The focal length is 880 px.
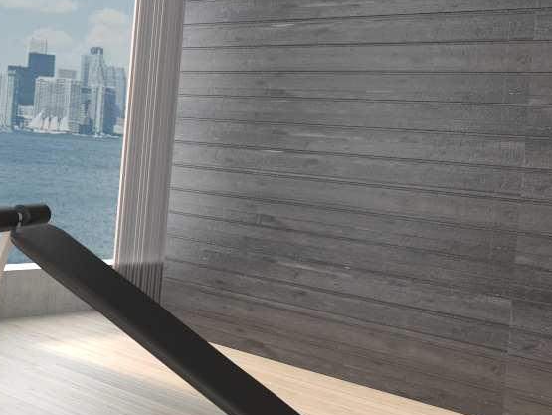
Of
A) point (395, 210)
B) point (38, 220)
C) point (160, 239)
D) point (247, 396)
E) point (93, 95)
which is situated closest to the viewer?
point (247, 396)

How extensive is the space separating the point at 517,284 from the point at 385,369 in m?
0.73

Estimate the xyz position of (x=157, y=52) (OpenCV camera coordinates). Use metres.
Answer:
(-0.70, -0.92, 5.18)

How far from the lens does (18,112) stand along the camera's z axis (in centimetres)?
3238

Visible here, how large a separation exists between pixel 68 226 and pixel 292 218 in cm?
3025

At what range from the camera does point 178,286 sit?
4708 millimetres

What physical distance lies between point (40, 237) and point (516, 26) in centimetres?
201

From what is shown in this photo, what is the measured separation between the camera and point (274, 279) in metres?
4.29

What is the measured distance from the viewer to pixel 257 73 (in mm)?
4370

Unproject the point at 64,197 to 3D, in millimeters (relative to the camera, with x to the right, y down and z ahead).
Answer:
(-8002, -381, 33236)

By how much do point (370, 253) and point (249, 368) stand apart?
2.54 ft

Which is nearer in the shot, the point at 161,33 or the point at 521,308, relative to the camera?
the point at 521,308

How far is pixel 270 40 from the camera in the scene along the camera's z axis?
4.31 metres

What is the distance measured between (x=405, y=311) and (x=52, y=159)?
30.6 m

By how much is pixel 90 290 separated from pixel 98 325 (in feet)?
6.84

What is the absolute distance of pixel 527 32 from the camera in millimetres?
3464

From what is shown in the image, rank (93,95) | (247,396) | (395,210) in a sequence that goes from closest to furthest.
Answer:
(247,396) → (395,210) → (93,95)

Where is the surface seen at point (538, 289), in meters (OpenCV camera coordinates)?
(1.01, 0.31, 3.44)

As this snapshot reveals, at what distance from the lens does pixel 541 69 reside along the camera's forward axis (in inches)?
135

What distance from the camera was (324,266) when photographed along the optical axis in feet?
13.4

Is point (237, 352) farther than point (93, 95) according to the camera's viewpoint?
No

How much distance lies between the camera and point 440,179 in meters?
3.71

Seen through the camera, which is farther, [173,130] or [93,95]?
[93,95]
